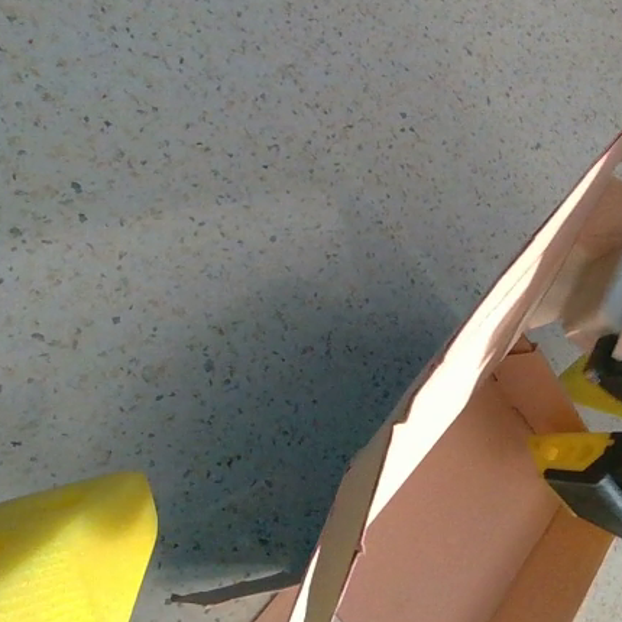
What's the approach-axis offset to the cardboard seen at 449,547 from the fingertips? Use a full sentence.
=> Only counting the approach direction, the cardboard seen at 449,547 is forward of the fingertip plane by 11.7 centimetres.
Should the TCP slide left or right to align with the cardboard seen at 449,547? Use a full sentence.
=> The cardboard seen at 449,547 is positioned to the gripper's right.
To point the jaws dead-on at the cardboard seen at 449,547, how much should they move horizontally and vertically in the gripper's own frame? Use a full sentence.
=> The sideways and vertical offset from the gripper's axis to the cardboard seen at 449,547 is 2.7 centimetres right and 15.5 centimetres down.
